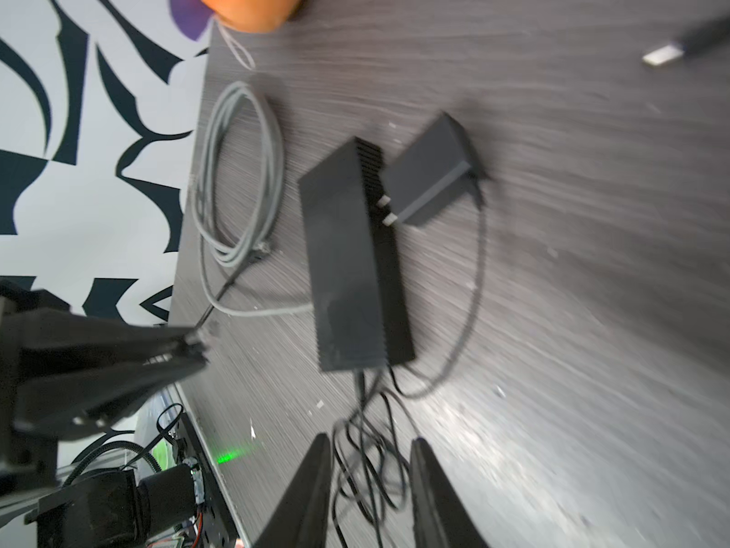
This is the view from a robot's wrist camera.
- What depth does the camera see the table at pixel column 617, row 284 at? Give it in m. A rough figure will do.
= 0.13
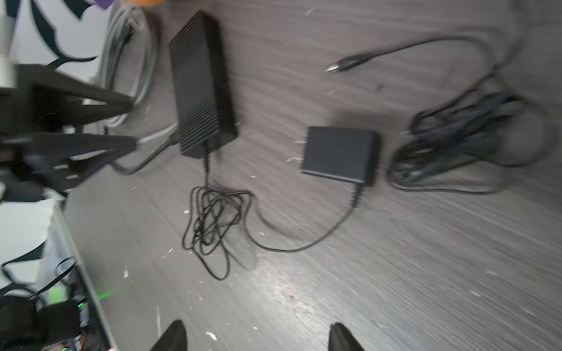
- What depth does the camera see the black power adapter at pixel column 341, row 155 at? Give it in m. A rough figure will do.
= 0.19
